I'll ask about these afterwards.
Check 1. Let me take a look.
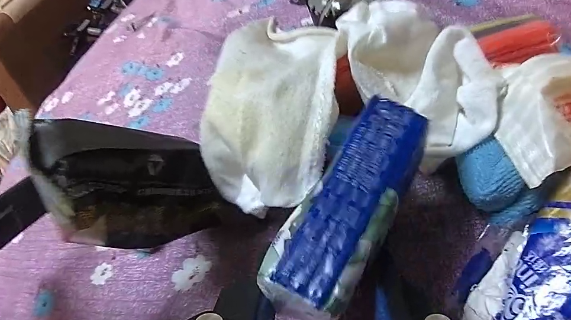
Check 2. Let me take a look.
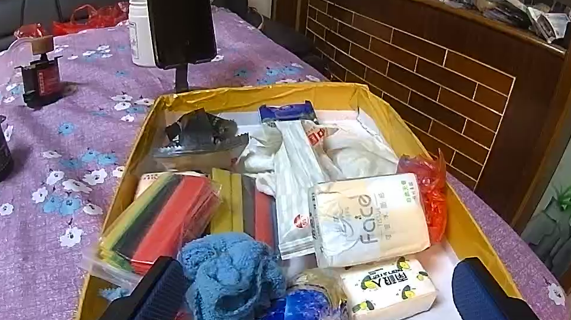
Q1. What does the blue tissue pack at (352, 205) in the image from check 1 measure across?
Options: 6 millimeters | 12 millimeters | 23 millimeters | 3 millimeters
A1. 23 millimeters

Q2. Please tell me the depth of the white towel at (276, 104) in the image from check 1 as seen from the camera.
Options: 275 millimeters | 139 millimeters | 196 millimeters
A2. 139 millimeters

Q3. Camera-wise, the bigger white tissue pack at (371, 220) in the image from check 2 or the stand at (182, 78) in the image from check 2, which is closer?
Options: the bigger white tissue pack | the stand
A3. the bigger white tissue pack

